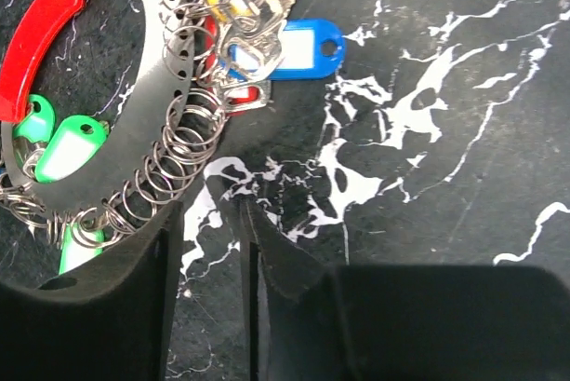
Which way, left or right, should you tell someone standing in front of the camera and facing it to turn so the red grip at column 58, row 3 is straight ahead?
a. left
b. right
b
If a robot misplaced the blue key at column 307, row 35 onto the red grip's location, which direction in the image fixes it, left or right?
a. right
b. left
a
